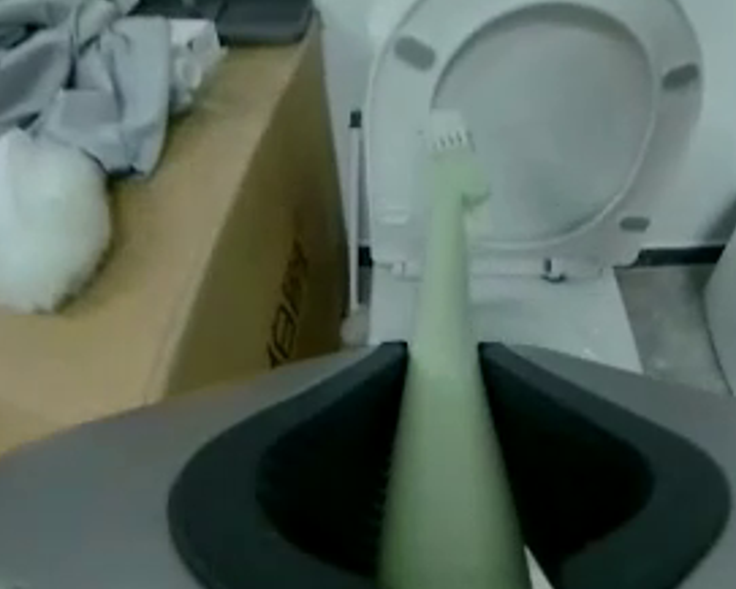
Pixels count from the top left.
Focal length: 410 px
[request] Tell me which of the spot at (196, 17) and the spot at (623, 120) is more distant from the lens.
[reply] The spot at (196, 17)
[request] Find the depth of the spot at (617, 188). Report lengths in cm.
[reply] About 40.6 cm
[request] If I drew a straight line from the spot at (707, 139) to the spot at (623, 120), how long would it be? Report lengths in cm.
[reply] About 47.7 cm
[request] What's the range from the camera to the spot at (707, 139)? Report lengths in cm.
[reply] About 59.1 cm
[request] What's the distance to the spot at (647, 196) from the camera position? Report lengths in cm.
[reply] About 40.2 cm
